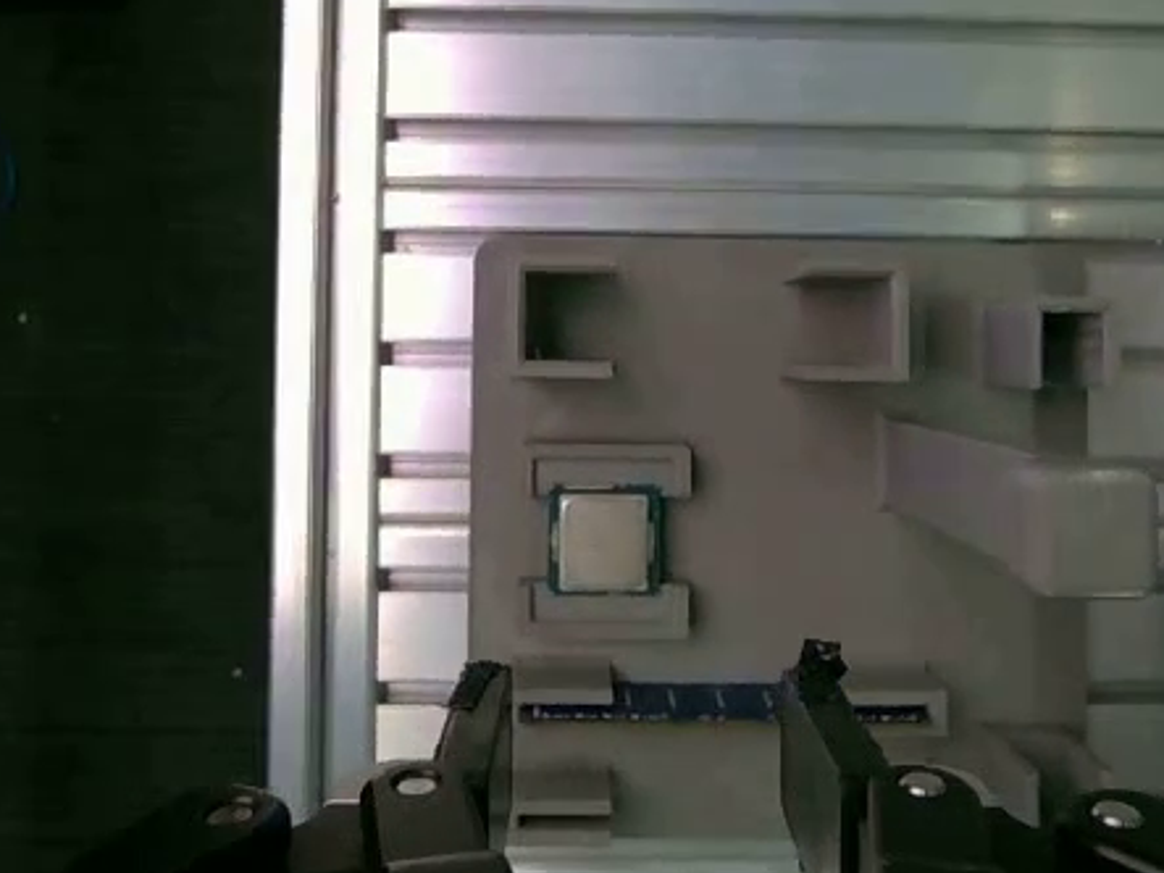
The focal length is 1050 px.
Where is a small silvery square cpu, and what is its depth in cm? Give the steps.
Location: (603, 529)
Opposite edges: (550, 540), (660, 540)
Size in the image = 660 - 550 = 110 px
Actual size ≈ 3.7 cm
Depth = focal length · actual size / size in the image = 1050 · 3.7 / 110 = 35.3 cm
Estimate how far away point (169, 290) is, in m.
1.22
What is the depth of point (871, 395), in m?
0.37
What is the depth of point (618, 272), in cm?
36.8
